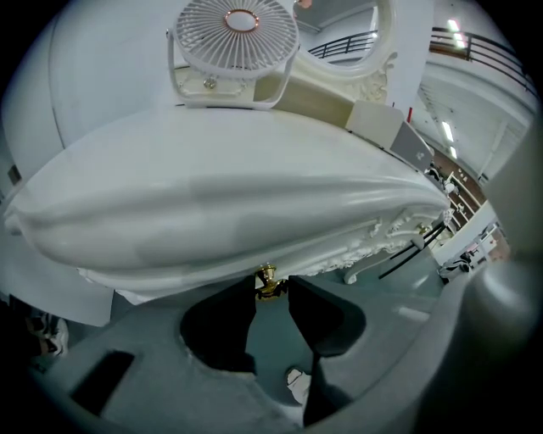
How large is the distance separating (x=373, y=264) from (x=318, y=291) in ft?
2.479

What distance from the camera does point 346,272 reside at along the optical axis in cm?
75.1

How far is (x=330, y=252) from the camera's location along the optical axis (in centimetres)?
14.7

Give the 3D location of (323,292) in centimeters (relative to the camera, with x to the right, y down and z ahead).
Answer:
(3.0, 4.5, 6.5)

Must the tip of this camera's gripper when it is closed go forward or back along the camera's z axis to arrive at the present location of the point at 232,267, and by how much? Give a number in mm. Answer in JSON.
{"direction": "back", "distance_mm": 35}

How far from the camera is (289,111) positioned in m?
0.284

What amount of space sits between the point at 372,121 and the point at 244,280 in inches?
13.41

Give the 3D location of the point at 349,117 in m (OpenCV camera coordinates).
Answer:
(0.189, -0.237, 0.236)

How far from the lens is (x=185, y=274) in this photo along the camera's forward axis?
6.8cm

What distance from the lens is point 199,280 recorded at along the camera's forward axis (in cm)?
7.1

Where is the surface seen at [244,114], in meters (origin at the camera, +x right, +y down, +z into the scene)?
(-0.027, -0.103, 0.110)

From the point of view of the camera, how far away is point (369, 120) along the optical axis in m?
0.191

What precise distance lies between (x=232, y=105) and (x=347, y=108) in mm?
335

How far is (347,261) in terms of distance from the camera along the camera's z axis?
0.226m

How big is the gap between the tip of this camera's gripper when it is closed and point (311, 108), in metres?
0.396

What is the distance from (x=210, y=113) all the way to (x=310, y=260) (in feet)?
0.610

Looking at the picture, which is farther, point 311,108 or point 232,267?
point 311,108

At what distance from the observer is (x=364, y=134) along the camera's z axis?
0.211 m

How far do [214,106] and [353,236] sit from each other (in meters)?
0.232

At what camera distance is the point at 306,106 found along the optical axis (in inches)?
10.83

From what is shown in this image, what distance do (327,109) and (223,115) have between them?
1.105 feet
